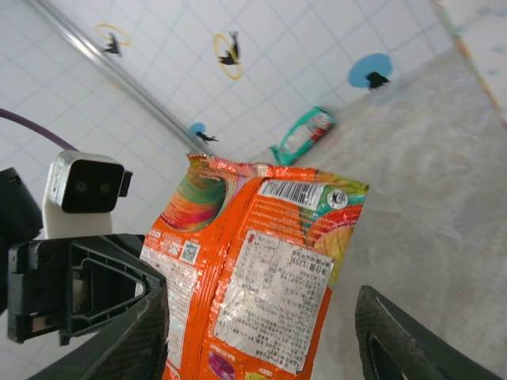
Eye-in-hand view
Ignoring sideways offset, the packet @ (247, 243) is ahead of the fingertips along the gripper's pointing direction by 69 mm.
With respect to the gripper tips, the lateral displacement of the packet @ (247, 243) is 8 mm left.
